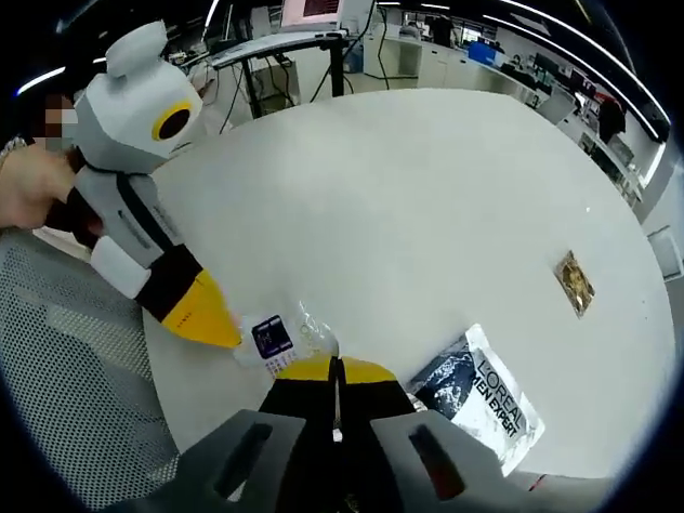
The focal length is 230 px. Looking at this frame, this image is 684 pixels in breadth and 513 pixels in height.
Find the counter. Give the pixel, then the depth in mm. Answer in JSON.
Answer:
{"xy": [430, 192], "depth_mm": 209}

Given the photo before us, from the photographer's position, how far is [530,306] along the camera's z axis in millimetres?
141

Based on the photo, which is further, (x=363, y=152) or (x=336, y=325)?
(x=363, y=152)

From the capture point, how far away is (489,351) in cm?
12.5

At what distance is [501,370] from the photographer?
11.6cm

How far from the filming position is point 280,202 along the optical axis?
0.668 ft

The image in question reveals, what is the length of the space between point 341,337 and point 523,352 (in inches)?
5.54

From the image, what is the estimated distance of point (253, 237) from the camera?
7.18 inches

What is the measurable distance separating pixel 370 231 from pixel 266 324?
0.349 ft

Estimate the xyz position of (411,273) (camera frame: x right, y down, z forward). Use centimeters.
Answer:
(5.1, 1.2, 16.2)

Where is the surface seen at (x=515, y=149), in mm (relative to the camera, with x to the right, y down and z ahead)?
(304, -186, 281)

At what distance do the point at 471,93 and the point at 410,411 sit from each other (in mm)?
750

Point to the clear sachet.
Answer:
(279, 333)

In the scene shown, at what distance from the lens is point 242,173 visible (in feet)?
0.766

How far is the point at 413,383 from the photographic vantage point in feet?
0.389

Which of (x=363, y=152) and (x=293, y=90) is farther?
(x=293, y=90)

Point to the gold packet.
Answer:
[578,284]

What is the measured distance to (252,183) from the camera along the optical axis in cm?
22.1

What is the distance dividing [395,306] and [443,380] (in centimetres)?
6.0

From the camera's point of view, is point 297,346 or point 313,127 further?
point 313,127
